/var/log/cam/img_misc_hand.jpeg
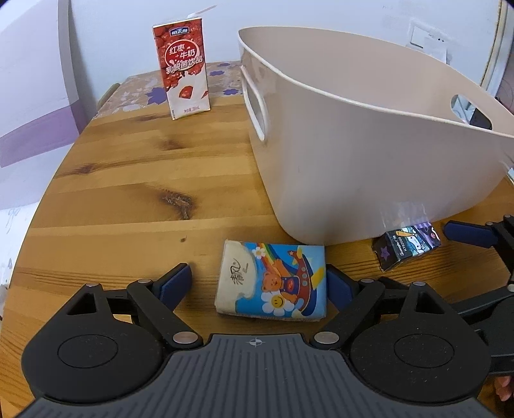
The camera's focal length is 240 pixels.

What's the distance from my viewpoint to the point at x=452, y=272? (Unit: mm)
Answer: around 152 mm
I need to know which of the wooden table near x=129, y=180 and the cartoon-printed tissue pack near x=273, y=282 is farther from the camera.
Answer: the wooden table
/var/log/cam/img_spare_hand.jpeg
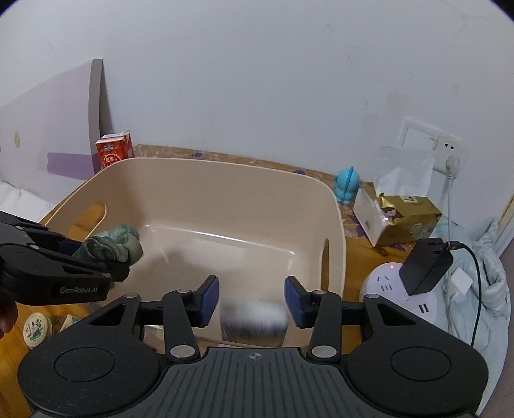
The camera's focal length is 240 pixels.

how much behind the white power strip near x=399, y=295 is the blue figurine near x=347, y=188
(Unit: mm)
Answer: around 161 mm
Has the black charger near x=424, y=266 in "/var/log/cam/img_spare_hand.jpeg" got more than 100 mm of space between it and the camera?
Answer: yes
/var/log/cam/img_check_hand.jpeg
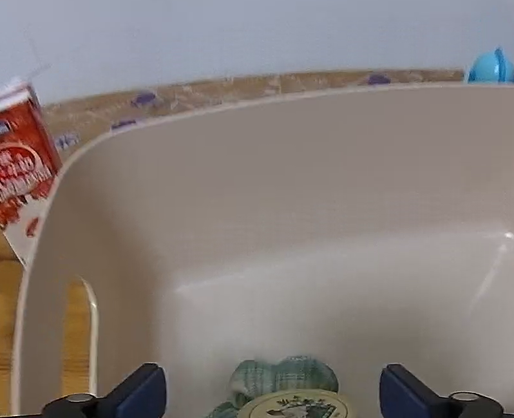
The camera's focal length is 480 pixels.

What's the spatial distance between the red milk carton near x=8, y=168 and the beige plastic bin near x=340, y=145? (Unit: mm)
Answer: around 200 mm
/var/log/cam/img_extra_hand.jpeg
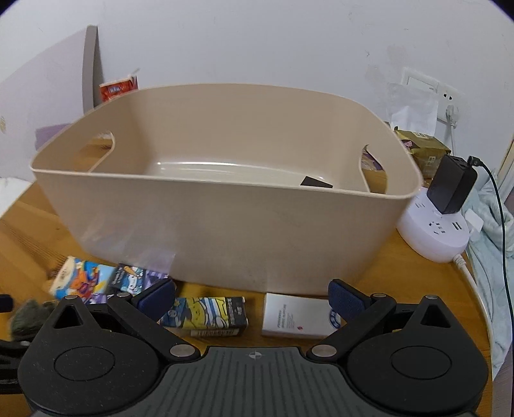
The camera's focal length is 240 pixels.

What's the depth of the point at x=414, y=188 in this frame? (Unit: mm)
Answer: around 111 mm
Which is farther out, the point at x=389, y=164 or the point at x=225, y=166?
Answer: the point at x=225, y=166
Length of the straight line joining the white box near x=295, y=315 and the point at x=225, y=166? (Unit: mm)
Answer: around 215 mm
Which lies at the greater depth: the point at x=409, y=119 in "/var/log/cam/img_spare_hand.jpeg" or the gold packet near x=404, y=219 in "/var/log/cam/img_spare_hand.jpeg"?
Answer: the point at x=409, y=119 in "/var/log/cam/img_spare_hand.jpeg"
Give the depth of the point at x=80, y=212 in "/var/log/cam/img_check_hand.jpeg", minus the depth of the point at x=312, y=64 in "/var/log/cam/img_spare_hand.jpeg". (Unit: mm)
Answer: -155 mm
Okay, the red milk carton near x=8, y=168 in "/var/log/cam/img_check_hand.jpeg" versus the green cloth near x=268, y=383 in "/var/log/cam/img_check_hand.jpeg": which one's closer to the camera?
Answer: the green cloth
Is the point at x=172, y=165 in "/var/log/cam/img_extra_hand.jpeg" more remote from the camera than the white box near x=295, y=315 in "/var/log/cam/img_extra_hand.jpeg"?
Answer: yes
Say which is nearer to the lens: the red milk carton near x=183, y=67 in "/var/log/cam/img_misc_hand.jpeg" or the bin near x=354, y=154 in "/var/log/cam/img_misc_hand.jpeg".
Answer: the bin
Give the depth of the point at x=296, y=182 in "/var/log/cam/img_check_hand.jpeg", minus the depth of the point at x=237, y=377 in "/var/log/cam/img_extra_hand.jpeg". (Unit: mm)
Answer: 220 mm
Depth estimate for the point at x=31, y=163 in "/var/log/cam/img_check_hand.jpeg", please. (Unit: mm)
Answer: around 275 mm
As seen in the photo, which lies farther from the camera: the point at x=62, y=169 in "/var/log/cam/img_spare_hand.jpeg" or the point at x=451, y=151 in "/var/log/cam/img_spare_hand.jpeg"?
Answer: the point at x=62, y=169 in "/var/log/cam/img_spare_hand.jpeg"
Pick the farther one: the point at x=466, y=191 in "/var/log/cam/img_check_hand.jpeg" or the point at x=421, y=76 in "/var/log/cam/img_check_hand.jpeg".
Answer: the point at x=421, y=76 in "/var/log/cam/img_check_hand.jpeg"
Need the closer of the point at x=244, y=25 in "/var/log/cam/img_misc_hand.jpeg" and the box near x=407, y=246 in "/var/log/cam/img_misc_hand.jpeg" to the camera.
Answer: the box near x=407, y=246 in "/var/log/cam/img_misc_hand.jpeg"
